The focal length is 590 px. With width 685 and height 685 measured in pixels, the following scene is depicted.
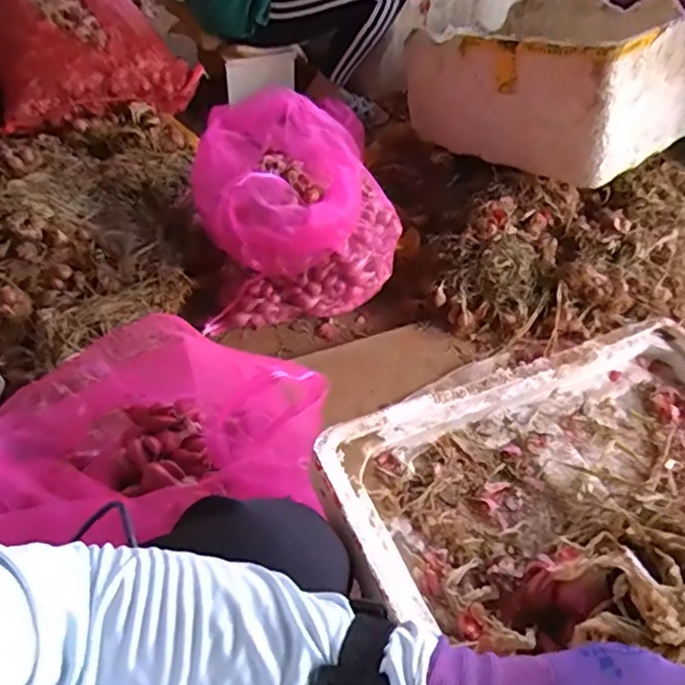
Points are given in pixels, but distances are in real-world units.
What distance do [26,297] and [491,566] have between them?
850mm

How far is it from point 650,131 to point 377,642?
132.4 centimetres

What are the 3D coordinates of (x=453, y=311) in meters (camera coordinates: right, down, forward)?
(0.208, -0.058, 1.107)

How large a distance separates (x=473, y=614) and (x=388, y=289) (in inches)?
32.31

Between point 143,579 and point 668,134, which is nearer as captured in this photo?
point 143,579

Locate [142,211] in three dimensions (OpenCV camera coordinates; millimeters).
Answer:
(-397, -260, 1165)

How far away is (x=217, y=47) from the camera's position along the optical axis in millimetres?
1463

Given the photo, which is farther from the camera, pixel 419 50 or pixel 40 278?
pixel 419 50

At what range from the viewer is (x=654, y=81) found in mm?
1195

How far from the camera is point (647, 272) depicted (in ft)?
3.895

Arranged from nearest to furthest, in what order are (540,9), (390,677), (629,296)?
(390,677), (629,296), (540,9)

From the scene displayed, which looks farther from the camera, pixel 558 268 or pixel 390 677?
pixel 558 268

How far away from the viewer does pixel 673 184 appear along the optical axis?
1.359m

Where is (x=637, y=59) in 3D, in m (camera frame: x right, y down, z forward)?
(0.564, -0.541, 1.124)

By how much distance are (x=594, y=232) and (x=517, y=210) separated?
0.165 m

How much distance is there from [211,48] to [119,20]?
0.230 metres

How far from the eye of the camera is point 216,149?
3.498ft

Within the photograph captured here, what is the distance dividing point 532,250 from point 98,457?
88.9 cm

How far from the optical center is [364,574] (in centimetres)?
39.9

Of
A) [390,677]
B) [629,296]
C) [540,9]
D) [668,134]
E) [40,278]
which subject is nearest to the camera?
[390,677]

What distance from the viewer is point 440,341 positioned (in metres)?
1.118

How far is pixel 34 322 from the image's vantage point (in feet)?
3.028

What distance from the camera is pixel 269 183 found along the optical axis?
0.996m
